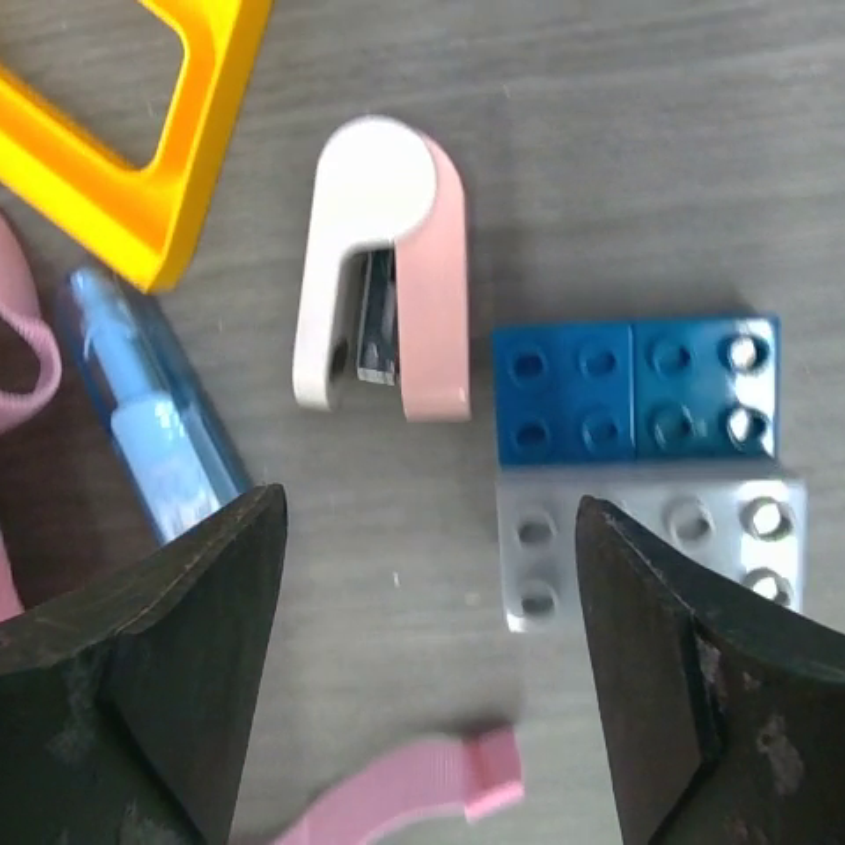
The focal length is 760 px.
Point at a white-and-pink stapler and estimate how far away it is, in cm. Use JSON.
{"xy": [386, 264], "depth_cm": 16.9}
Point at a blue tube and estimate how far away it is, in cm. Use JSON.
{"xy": [150, 432], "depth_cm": 19.4}
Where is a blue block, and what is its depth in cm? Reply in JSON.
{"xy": [638, 388], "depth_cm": 17.1}
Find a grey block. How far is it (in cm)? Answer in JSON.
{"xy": [646, 492], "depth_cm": 16.0}
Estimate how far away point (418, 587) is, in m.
0.210
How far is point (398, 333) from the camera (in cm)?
17.1
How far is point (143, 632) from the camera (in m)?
0.080
